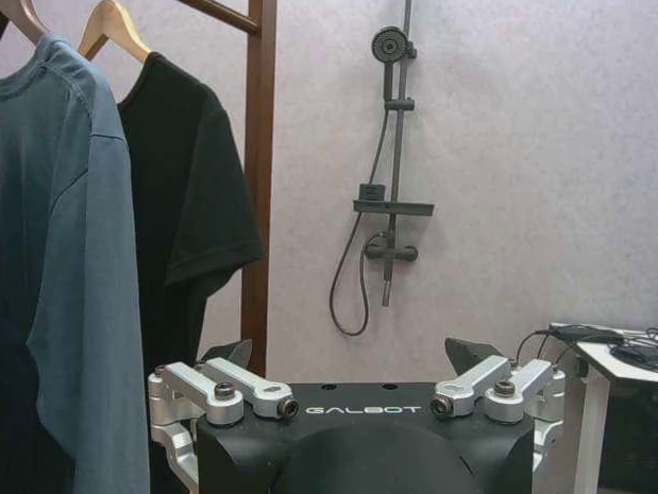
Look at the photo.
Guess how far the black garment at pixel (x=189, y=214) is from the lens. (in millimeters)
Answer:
437 mm.
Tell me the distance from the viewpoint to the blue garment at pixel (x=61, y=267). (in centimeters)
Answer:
About 35.0 cm.
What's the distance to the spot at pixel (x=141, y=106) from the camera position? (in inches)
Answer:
Close to 19.5 in.
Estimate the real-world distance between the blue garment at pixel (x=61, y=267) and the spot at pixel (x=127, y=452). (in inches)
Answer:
It comes to 6.8 in.
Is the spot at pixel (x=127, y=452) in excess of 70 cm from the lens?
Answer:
no
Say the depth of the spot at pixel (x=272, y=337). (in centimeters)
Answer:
170.2 cm.
